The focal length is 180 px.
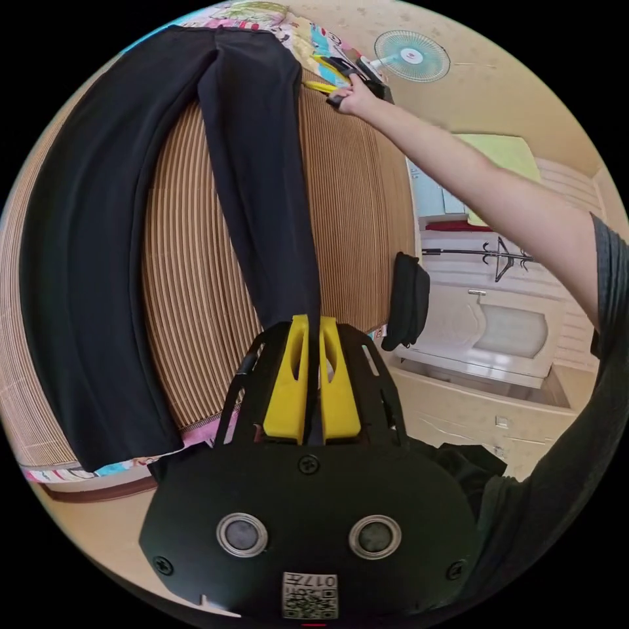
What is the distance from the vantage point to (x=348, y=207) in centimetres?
33.0

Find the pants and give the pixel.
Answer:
[105,262]

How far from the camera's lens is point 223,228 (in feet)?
0.612

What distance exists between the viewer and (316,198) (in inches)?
10.88

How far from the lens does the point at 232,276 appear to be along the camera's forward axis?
0.679ft

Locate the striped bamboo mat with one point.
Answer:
(189,274)

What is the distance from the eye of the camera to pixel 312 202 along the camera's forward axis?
0.275 meters

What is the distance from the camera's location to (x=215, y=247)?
0.189m
